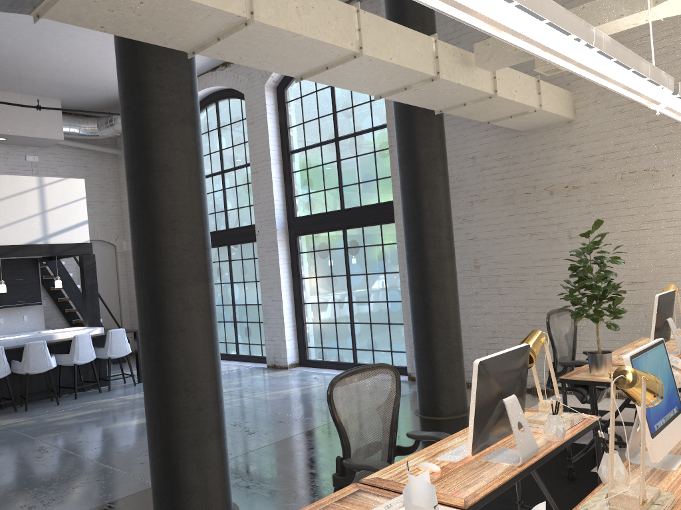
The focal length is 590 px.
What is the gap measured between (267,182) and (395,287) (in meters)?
2.95

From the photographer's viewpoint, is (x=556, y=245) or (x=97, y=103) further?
(x=97, y=103)

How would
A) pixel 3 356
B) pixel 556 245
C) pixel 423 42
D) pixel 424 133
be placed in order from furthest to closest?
pixel 3 356, pixel 556 245, pixel 424 133, pixel 423 42

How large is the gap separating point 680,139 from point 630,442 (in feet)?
14.0

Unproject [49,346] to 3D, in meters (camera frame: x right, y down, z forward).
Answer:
(-4.44, 1.27, 9.00)

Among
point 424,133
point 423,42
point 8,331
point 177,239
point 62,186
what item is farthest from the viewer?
point 8,331

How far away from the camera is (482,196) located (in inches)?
282

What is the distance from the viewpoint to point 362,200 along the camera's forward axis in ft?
29.2

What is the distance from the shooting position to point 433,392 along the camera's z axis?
6.09 m

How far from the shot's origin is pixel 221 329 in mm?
11570

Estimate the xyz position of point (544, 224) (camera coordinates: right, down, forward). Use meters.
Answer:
(2.30, -0.45, 6.64)

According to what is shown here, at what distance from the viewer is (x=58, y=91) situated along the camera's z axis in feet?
37.2

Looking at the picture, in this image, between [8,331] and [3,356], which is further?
[8,331]

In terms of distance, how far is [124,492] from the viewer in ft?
15.3

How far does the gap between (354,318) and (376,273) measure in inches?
33.7

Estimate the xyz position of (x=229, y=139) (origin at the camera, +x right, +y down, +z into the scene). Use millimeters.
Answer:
(-2087, -2345, 11047)

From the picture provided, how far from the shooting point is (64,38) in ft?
29.2

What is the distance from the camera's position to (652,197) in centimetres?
587

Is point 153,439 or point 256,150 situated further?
point 256,150

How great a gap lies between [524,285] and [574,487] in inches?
123

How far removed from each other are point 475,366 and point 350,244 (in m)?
6.69

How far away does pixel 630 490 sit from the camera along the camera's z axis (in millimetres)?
1957

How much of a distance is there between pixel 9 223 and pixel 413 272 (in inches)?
265
